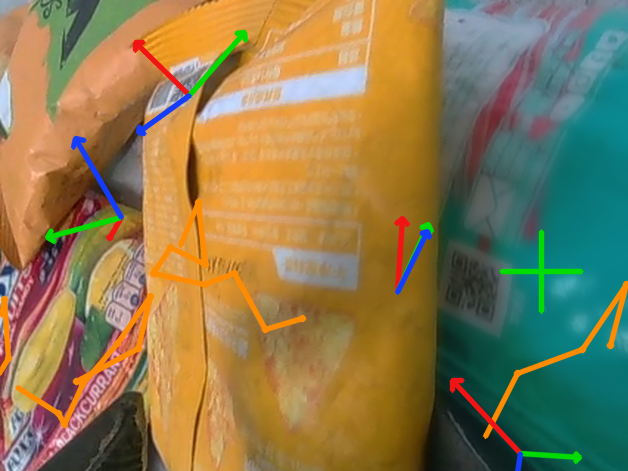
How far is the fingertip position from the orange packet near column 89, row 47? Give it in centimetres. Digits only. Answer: 15.1
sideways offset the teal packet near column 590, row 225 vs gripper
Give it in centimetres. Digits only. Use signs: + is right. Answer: 4.3
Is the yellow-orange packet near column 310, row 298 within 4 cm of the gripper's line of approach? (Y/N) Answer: Y
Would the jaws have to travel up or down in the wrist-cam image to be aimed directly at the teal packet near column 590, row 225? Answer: up
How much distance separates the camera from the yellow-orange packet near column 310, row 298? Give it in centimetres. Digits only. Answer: 8.7
